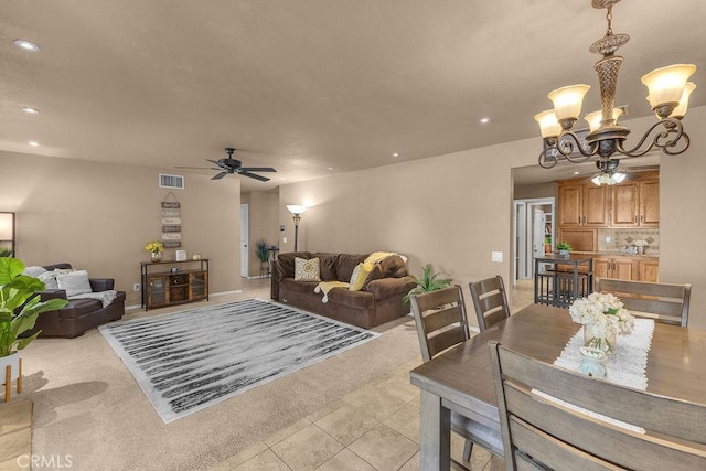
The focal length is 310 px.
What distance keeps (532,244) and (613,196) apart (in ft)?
8.13

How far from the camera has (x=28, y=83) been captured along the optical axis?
2430 mm

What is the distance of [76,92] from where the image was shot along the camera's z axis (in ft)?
8.52

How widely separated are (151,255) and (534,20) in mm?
6401

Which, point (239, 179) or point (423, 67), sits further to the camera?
point (239, 179)

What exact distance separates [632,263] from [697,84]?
4393mm

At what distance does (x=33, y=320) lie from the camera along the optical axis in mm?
2691

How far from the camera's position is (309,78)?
2.37 meters

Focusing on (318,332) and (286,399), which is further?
(318,332)

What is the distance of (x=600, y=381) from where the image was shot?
710 mm

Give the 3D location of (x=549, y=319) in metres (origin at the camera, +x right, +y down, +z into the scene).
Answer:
(1.28, 0.54, 2.02)

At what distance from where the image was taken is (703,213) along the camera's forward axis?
113 inches

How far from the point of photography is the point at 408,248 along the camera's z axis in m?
5.15

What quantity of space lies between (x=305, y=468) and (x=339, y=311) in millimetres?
2926

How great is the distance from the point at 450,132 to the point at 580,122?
134 centimetres

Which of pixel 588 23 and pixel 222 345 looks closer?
pixel 588 23

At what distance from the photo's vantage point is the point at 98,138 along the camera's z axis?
3.90m

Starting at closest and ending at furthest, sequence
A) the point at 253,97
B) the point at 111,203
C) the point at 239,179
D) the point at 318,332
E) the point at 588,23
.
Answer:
the point at 588,23, the point at 253,97, the point at 318,332, the point at 111,203, the point at 239,179

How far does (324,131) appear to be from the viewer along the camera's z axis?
362 centimetres

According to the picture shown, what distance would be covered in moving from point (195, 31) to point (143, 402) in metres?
2.69

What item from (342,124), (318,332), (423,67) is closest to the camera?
(423,67)

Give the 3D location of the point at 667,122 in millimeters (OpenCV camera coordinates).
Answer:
(1609, -575, 1594)

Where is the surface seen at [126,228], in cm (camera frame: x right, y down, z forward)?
(-403, -12, 554)
